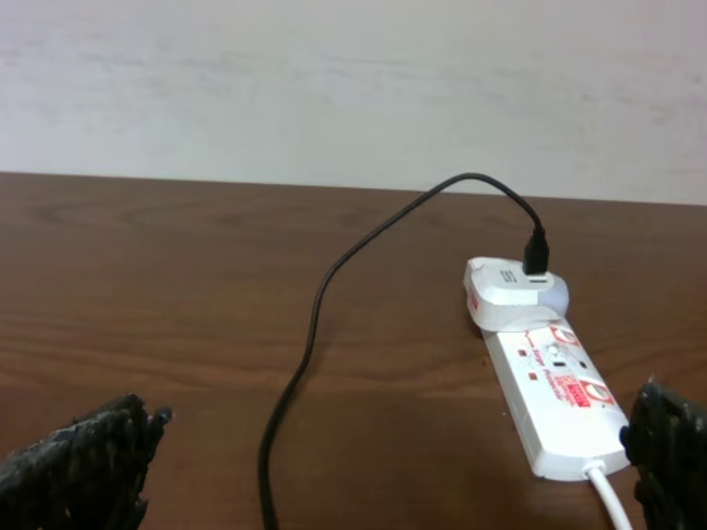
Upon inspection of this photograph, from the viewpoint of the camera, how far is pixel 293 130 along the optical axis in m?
0.58

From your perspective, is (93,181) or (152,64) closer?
(152,64)

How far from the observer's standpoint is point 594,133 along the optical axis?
574mm

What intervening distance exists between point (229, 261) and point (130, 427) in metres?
0.37

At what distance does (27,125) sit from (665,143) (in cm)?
78.0

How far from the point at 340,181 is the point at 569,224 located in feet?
0.94

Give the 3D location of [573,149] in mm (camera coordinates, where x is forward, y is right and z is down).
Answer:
(586, 278, -146)

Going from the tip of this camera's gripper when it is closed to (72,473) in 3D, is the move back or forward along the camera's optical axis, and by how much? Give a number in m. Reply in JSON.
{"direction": "back", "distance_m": 0.021}

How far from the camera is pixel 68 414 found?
297 millimetres

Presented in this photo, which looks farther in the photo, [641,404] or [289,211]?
[289,211]

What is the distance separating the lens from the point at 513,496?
254 millimetres

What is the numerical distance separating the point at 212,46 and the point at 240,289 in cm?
29.8

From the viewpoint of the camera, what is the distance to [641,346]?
37.0cm

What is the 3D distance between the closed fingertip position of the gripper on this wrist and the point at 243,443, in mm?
210

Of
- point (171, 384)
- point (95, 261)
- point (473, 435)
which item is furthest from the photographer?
point (95, 261)

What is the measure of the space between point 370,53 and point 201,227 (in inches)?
10.59

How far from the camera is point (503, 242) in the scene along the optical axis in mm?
509

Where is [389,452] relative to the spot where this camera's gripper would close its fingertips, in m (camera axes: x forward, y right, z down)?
(0.183, 0.017, 0.075)

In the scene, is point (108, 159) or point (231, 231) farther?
point (108, 159)

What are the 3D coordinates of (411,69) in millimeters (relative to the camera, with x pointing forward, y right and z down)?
(545, 67, -225)

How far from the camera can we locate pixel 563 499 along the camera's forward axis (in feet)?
0.83

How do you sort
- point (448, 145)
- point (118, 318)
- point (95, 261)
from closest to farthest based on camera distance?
point (118, 318)
point (95, 261)
point (448, 145)

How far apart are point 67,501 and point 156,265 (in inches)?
15.55

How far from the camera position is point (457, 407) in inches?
12.22

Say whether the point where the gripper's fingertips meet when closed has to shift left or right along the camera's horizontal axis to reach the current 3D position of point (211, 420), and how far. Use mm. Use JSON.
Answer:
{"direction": "left", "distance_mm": 91}

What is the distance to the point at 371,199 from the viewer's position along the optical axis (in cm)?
58.6

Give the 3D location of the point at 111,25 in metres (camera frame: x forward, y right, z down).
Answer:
(0.529, -0.263, -0.261)
